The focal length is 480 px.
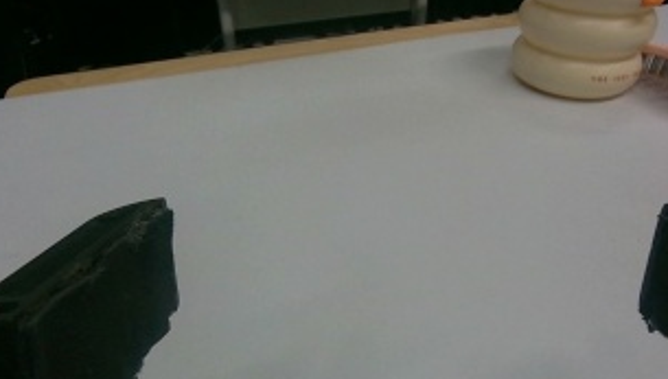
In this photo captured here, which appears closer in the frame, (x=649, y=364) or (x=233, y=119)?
(x=649, y=364)

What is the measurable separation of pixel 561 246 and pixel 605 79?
18.8 cm

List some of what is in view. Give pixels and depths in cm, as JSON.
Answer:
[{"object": "cream cup", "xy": [592, 20], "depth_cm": 32.5}]

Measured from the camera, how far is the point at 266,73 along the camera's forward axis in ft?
1.373

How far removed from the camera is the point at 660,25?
50.9 cm

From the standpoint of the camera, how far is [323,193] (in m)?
0.272

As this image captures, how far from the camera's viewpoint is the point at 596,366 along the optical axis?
17.5 cm

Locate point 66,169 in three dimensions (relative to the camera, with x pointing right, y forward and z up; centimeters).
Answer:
(-16.2, 29.9, 1.2)

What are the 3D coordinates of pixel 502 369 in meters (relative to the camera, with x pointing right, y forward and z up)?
(0.065, 0.176, -0.069)

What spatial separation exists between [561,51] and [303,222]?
238mm

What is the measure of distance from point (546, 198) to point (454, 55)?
227 mm

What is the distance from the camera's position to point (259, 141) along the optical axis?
322 mm

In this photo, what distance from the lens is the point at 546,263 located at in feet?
0.721

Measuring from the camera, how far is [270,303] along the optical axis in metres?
0.208

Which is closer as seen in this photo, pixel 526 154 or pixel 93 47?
pixel 526 154

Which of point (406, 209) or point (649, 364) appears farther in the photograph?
point (406, 209)

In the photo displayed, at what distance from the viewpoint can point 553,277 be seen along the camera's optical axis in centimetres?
21.3

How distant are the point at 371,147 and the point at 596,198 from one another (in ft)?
0.453
